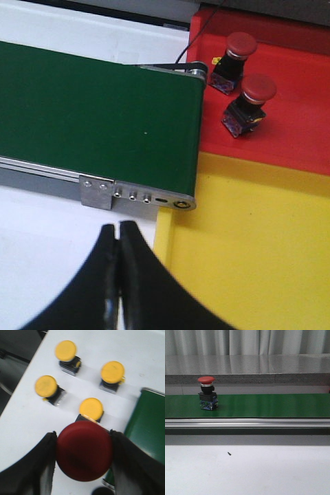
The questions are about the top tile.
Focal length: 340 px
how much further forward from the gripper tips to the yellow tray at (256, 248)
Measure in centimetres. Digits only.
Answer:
20.8
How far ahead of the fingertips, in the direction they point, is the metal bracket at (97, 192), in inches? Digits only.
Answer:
8.2
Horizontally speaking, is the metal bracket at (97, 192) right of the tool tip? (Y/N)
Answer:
N
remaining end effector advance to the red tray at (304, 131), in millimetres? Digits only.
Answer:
332
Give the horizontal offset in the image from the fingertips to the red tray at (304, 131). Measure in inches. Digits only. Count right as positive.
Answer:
9.4
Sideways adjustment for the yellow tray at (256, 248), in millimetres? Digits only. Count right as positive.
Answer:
144
